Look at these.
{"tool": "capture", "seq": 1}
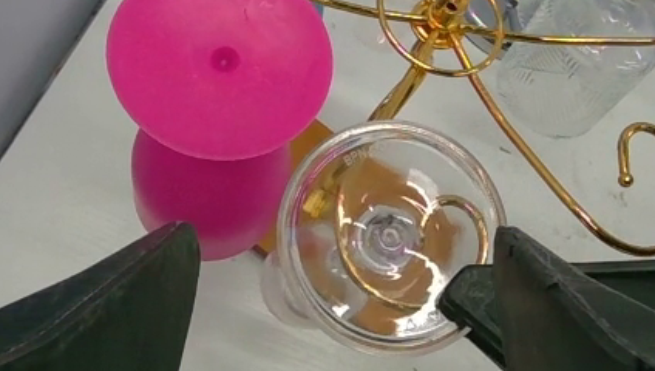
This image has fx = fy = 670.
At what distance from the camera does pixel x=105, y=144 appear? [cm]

56.7 centimeters

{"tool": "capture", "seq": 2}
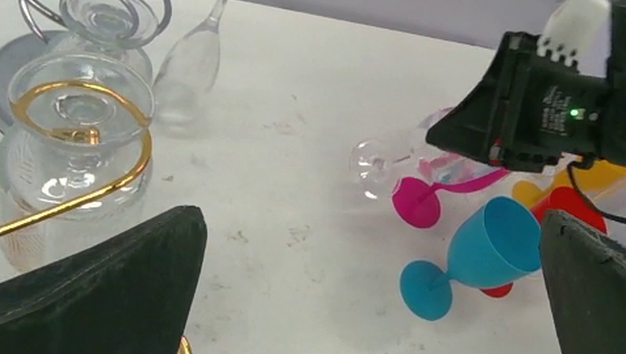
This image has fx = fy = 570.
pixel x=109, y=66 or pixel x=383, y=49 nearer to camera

pixel x=109, y=66

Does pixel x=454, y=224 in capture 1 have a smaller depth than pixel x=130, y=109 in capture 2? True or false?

true

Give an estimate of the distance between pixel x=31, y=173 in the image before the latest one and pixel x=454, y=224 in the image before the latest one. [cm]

44.1 centimeters

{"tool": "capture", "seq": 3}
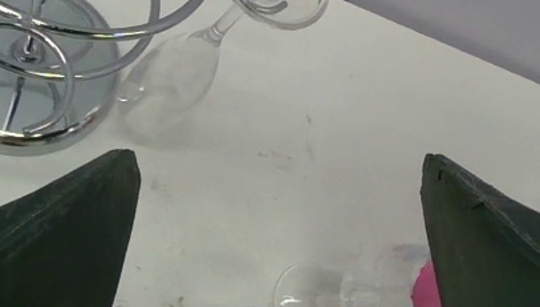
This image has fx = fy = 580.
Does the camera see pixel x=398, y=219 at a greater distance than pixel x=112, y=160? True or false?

true

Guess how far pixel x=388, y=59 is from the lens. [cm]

64.6 centimeters

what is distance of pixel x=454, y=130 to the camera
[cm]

66.4 centimeters

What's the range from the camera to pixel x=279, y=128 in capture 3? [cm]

56.1 centimeters

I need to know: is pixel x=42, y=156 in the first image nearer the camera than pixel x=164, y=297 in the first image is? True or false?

false

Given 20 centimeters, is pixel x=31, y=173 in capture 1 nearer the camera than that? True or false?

false

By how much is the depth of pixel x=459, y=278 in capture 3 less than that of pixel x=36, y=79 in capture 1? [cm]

46.1 centimeters

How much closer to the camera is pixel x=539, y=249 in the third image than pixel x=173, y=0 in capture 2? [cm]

66.7 centimeters

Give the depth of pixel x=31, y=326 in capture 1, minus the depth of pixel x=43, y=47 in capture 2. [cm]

-52.9 centimeters

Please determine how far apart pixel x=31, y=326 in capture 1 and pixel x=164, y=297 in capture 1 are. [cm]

4.0 centimeters

